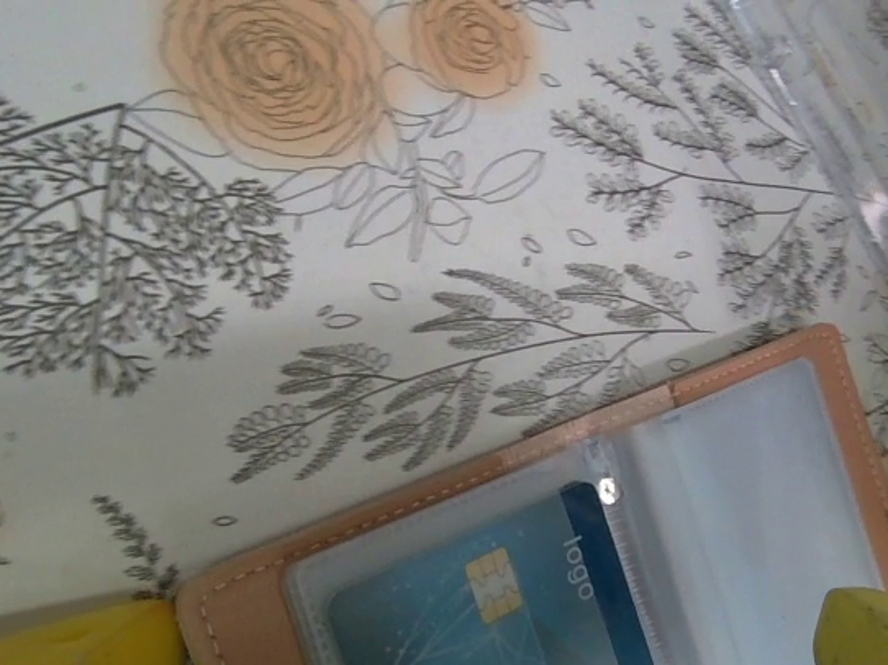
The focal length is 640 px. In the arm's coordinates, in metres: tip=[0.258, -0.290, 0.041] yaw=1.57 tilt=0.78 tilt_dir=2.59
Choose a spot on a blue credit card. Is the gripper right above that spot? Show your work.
Blue credit card: pixel (497, 655)
Going straight down, the gripper lands at: (446, 611)
Gap right in the image ≈ 0.009 m
Gap up in the image ≈ -0.008 m
Image right, in the arm's axes = (cos(yaw), sin(yaw)) = (cos(1.57), sin(1.57)) = (0.001, 1.000)
Image up, in the arm's axes = (-sin(yaw), cos(yaw)) = (-1.000, 0.001)
Move = gap right × image right + gap up × image up = 0.009 × (0.001, 1.000) + (-0.008) × (-1.000, 0.001) = (0.008, 0.009) m
Target = tip + move = (0.258, -0.290) + (0.008, 0.009) = (0.266, -0.281) m
Length of the move = √(0.008² + 0.009²) = 0.012 m
Lined up (within 0.02 m)? 0.012 < 0.02, so yes
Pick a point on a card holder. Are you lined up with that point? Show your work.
Card holder: pixel (736, 474)
Going straight down, the gripper lands at: (446, 611)
Gap right in the image ≈ 0.072 m
Gap up in the image ≈ 0.025 m
Image right, in the arm's axes = (cos(yaw), sin(yaw)) = (cos(1.57), sin(1.57)) = (0.001, 1.000)
Image up, in the arm's axes = (-sin(yaw), cos(yaw)) = (-1.000, 0.001)
Move = gap right × image right + gap up × image up = 0.072 × (0.001, 1.000) + 0.025 × (-1.000, 0.001) = (-0.025, 0.072) m
Target = tip + move = (0.258, -0.290) + (-0.025, 0.072) = (0.233, -0.218) m
Length of the move = √((-0.025)² + 0.072²) = 0.076 m
Lined up (within 0.02 m)? 0.076 ≥ 0.02, so no
